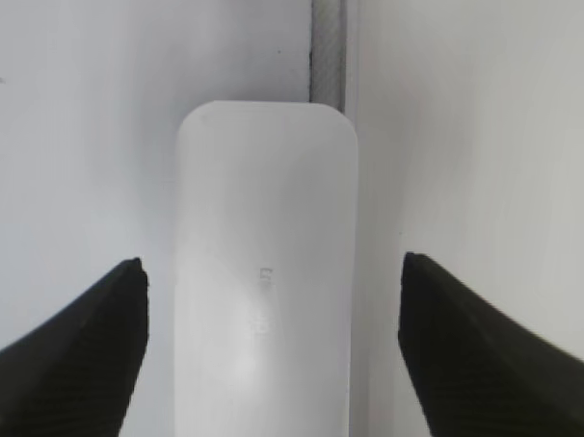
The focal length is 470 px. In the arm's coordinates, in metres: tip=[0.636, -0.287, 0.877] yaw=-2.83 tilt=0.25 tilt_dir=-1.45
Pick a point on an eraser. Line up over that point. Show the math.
Eraser: at (267, 228)
Spot straight below the gripper: (264, 240)
Gap right in the picture ≈ 0.002 m
Gap up in the picture ≈ 0.005 m
Picture right, in the arm's axes = (cos(yaw), sin(yaw)) = (cos(-2.83), sin(-2.83)) = (-0.952, -0.307)
Picture up, in the arm's axes = (-sin(yaw), cos(yaw)) = (0.307, -0.952)
Move = gap right * picture right + gap up * picture up = 0.002 * (-0.952, -0.307) + 0.005 * (0.307, -0.952) = (0.000, -0.005) m
Goal = tip + move = (0.636, -0.287) + (0.000, -0.005) = (0.636, -0.292) m
Length of the move = sqrt(0.000^2 + (-0.005)^2) = 0.005 m
Lined up before the move (within 0.02 m)? 0.005 < 0.02, so yes
